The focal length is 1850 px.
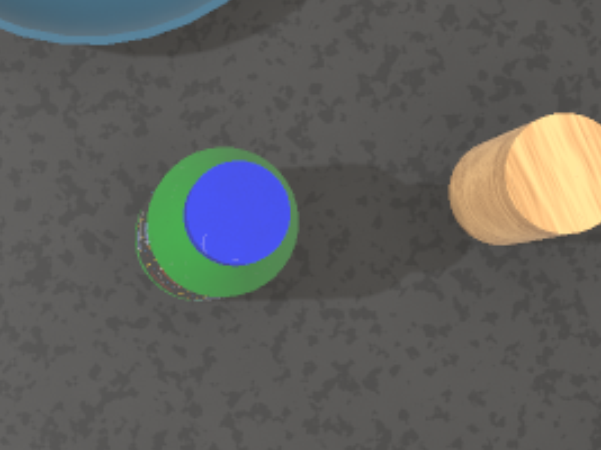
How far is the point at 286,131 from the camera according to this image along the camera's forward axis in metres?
0.687

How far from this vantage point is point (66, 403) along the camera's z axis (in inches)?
26.39

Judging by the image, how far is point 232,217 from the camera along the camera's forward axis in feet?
1.749

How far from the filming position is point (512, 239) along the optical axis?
2.170ft

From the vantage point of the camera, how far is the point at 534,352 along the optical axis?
69.4cm

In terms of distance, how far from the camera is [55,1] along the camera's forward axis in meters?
0.657
